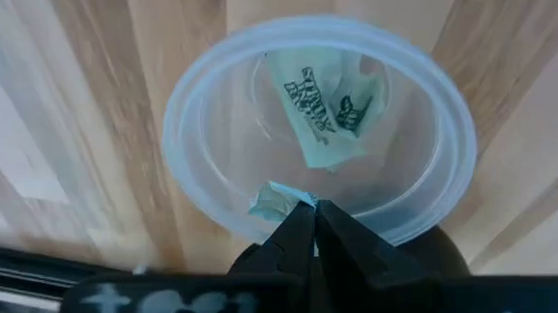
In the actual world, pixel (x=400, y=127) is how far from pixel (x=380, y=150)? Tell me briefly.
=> Close to 0.018 m.
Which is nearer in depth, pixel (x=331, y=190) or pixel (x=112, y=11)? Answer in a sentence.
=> Pixel (x=112, y=11) is nearer the lens.
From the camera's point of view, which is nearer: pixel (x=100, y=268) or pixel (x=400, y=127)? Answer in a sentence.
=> That would be pixel (x=400, y=127).
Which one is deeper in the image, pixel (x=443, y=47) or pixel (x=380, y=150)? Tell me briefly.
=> Pixel (x=380, y=150), I'd say.
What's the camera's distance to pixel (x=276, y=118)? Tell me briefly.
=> Roughly 0.167 m.
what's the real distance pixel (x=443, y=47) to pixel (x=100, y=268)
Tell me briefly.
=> Somewhere around 0.363 m.
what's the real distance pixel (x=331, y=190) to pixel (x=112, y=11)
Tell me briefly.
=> Around 0.148 m.
